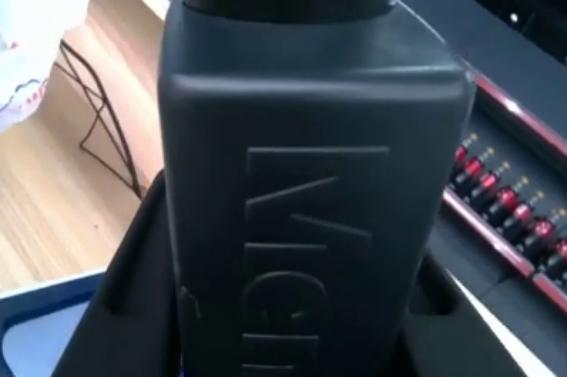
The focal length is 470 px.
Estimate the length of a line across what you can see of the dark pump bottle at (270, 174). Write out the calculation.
Real span: about 3.6 cm
Edge pixels: (165, 174), (448, 174)
Span in pixels = 448 - 165 = 283 px
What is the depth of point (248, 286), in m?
0.07
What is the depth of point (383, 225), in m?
0.06
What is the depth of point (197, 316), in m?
0.07
